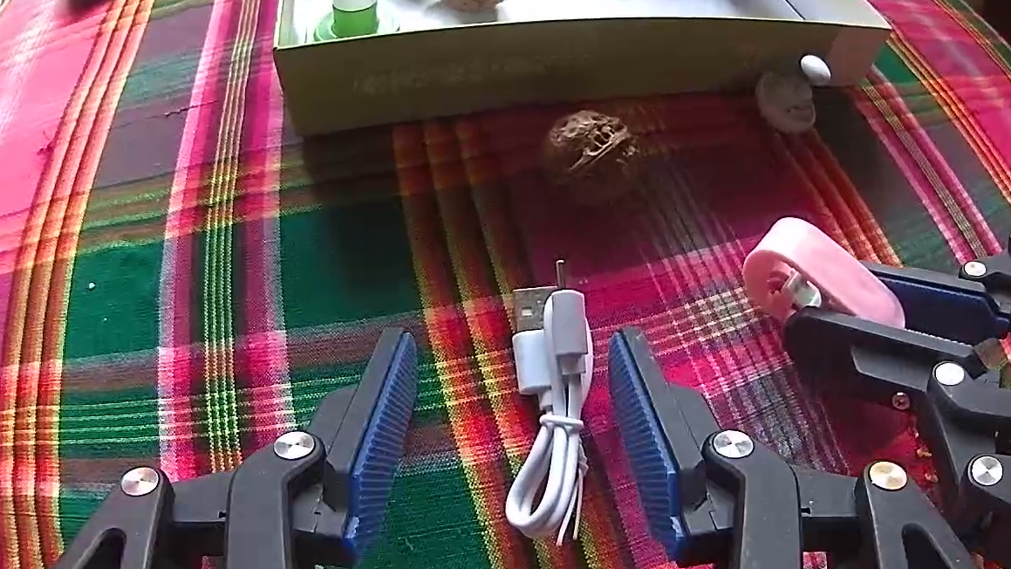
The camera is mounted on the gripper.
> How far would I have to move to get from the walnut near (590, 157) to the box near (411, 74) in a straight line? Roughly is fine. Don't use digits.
Six centimetres.
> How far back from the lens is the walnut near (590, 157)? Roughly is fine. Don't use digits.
Fourteen centimetres.
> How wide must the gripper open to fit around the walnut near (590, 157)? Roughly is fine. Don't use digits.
Three centimetres.
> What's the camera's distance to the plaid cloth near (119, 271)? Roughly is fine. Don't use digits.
Thirteen centimetres.
